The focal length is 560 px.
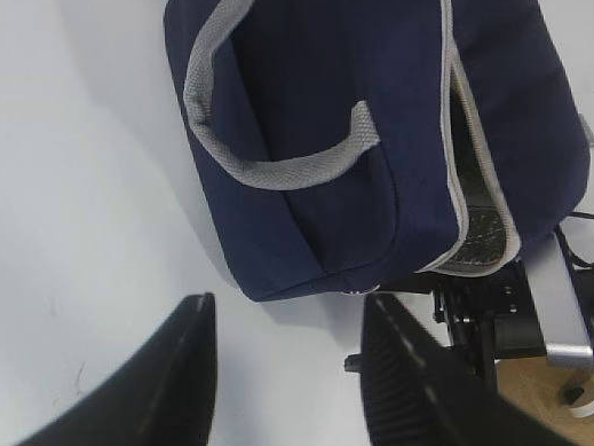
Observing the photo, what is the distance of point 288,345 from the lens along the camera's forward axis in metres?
0.437

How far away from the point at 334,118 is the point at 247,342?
0.711ft

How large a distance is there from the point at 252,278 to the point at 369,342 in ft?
0.873

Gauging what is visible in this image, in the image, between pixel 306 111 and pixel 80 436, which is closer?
pixel 80 436

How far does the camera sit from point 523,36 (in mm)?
322

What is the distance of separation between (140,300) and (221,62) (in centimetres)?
18.7

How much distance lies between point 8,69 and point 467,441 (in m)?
0.408

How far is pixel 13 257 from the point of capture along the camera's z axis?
37.7 cm

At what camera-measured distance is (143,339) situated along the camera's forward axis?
1.311 feet

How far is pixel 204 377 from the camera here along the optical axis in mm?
104

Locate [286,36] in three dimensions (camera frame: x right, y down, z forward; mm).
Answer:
(-5, -95, 282)

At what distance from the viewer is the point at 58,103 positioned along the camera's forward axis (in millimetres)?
394

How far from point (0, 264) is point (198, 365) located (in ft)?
1.078

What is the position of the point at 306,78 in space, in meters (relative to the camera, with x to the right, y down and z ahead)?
(0.005, -0.072, 0.279)

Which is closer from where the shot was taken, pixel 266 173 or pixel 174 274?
pixel 266 173

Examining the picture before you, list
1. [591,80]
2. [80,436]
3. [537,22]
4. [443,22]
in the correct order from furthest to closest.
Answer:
1. [591,80]
2. [537,22]
3. [443,22]
4. [80,436]

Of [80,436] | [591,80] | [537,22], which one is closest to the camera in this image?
[80,436]

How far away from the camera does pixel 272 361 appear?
0.432 meters

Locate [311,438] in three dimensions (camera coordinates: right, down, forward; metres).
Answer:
(0.011, 0.160, 0.436)

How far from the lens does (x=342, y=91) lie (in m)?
0.260

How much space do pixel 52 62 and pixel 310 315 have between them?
0.269 meters

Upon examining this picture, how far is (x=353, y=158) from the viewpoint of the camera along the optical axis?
250 millimetres
